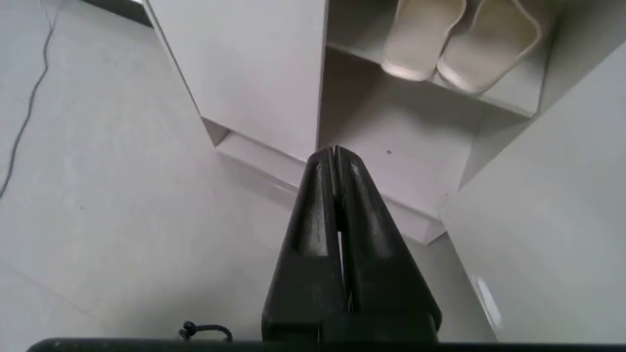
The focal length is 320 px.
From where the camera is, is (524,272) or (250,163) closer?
(524,272)

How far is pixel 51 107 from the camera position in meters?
0.938

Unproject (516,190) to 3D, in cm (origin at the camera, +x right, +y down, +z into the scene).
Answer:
(27.1, 2.2, 42.3)

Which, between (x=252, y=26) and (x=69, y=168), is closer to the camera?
(x=252, y=26)

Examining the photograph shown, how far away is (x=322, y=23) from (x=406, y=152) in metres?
0.386

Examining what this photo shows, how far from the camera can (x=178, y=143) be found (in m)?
0.885

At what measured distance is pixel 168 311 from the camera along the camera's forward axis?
71.5 cm

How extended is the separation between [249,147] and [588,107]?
2.233 feet

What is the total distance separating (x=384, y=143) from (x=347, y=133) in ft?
0.275

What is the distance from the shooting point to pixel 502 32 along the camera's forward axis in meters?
0.484

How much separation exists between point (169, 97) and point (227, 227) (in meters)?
0.443

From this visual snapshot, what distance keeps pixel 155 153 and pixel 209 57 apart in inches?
17.63

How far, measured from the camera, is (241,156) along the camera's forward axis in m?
0.834

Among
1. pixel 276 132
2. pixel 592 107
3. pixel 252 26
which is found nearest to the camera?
pixel 592 107

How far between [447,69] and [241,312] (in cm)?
63.3

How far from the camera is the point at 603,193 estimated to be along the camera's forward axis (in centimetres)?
31.7

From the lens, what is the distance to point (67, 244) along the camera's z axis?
775 mm

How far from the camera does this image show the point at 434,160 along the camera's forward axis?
0.685m

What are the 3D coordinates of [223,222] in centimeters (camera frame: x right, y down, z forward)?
(-21.9, 12.0, 79.6)

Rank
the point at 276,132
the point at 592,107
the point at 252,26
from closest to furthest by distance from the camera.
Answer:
the point at 592,107
the point at 252,26
the point at 276,132

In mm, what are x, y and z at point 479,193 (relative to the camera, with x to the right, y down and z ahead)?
(259, 30, 495)

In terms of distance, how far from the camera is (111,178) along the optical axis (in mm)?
843

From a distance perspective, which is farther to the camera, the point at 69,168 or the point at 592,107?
the point at 69,168
